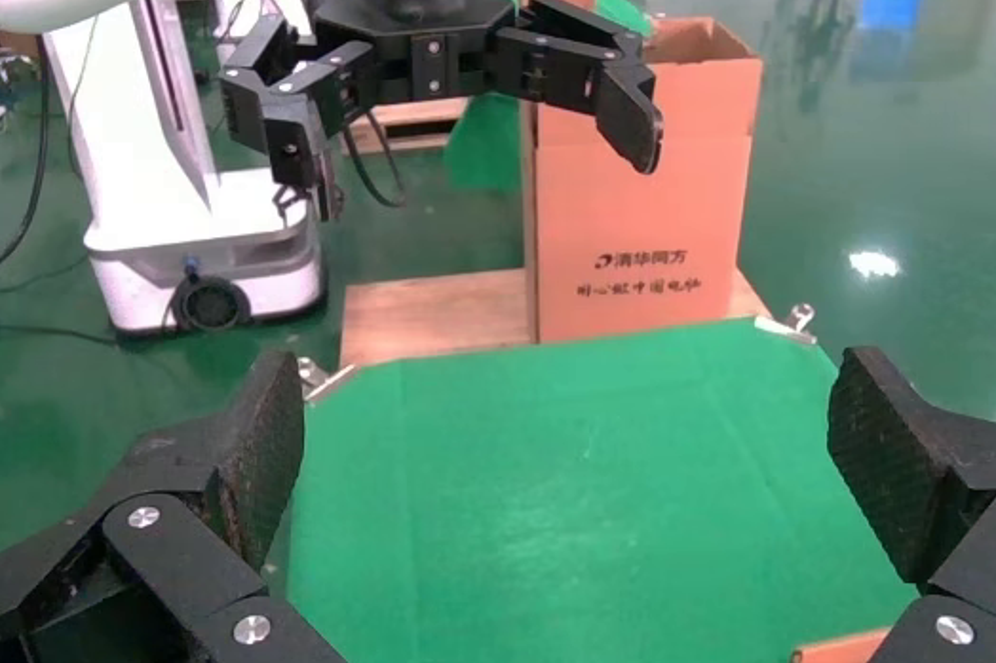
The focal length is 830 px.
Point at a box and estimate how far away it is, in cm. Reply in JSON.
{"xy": [633, 234], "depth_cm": 150.4}
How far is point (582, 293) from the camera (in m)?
1.565
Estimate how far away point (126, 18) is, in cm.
180.1
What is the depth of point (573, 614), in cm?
65.7
